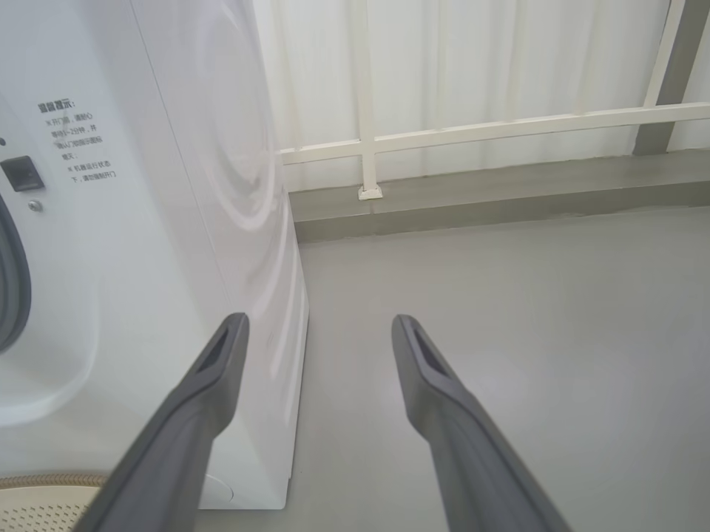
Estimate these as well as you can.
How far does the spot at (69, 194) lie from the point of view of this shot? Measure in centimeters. 21.1 centimeters
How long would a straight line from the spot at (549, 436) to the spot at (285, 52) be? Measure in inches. 44.2 inches
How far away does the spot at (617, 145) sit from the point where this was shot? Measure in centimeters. 130.0 centimeters
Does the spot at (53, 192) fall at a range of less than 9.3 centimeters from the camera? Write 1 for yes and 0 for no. 0
